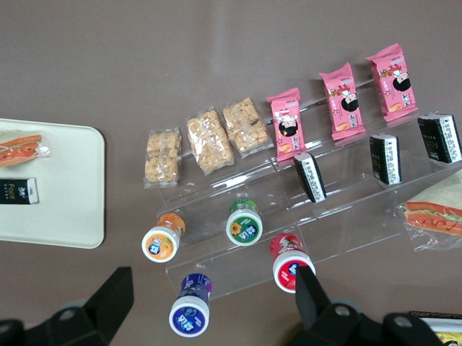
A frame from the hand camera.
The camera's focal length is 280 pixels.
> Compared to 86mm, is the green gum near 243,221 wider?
no
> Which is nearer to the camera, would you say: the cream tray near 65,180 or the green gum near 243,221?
green gum
